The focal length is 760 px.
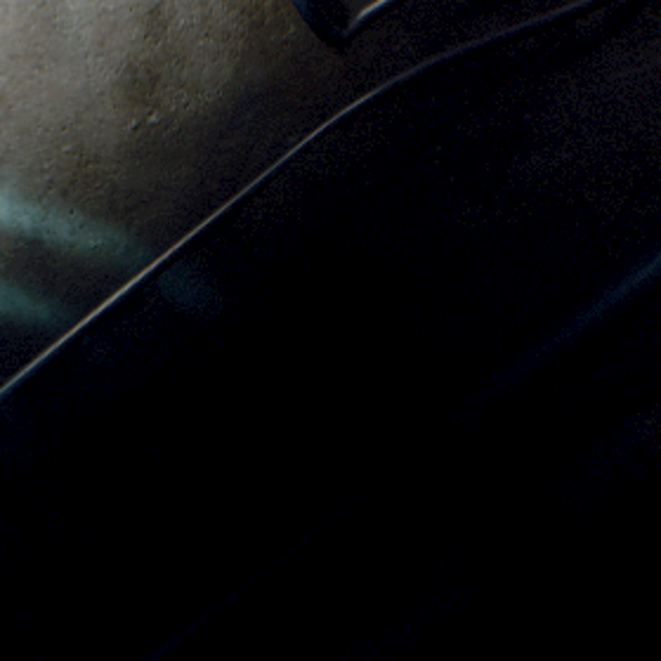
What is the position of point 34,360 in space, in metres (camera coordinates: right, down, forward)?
(-0.78, 0.09, 1.93)

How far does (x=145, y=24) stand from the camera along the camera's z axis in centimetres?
194

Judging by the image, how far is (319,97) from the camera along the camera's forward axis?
6.78 feet

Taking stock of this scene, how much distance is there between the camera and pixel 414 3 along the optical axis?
205cm

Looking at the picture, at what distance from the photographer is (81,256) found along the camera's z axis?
2.02m

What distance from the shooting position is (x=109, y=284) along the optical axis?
2.05 meters

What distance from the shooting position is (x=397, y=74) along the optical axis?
6.67 feet

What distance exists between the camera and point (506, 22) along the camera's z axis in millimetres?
2076

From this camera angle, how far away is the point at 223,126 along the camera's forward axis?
2.05 m

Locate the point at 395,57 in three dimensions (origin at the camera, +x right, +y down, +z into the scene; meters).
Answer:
(0.15, -0.67, 2.07)

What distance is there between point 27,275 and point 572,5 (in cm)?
150

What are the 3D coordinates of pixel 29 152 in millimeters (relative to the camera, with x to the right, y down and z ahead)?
(-758, -428, 1939)

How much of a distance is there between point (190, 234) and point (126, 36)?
0.48m

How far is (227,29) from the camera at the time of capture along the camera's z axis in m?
1.99
